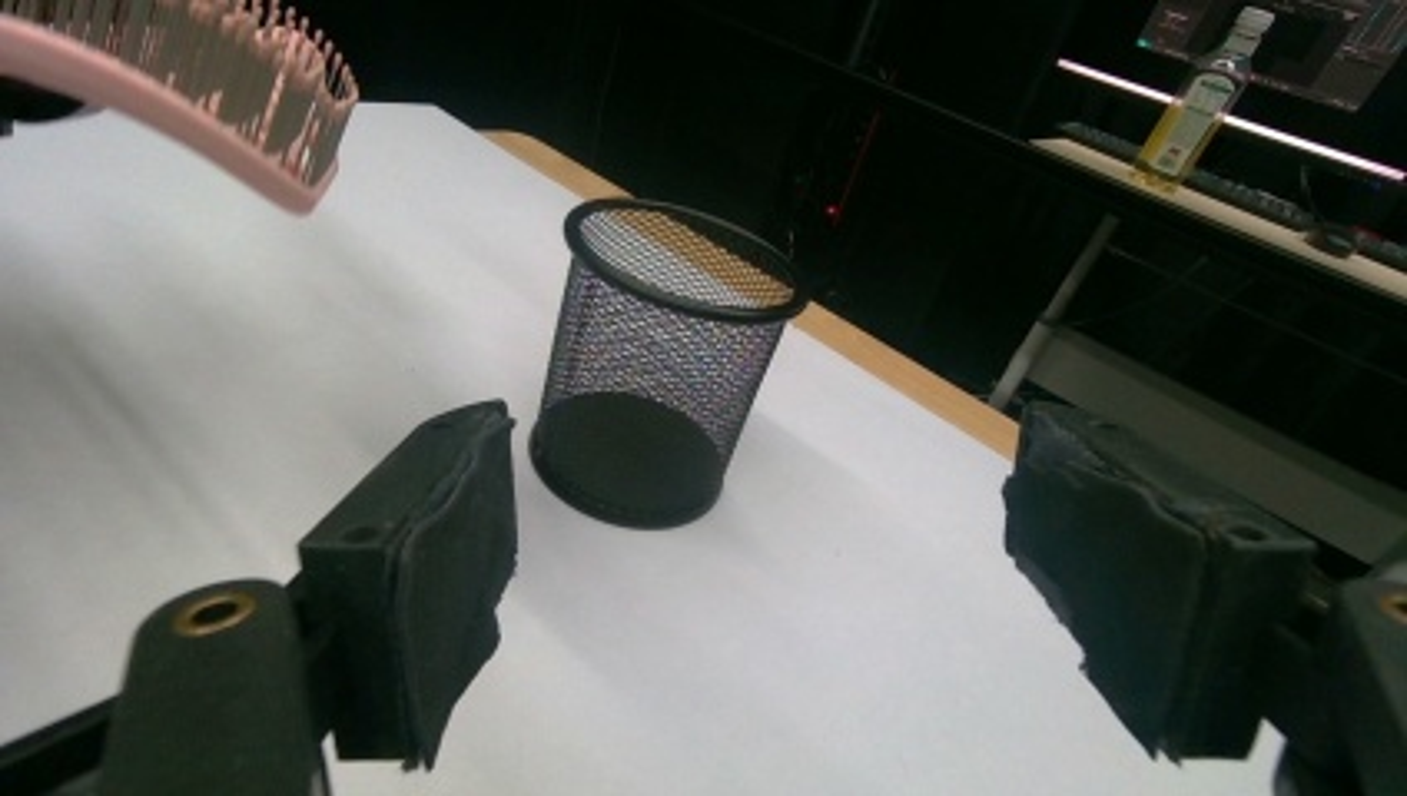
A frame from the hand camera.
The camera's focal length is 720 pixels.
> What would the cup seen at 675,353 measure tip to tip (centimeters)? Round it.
About 13 cm, I think.
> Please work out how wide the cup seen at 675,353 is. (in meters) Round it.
Close to 0.08 m.
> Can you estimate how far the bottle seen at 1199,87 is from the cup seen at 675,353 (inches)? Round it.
Straight line: 45 in.
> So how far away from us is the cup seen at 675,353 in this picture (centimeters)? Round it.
It's roughly 24 cm from the lens.
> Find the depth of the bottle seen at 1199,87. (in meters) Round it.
Looks like 1.02 m.
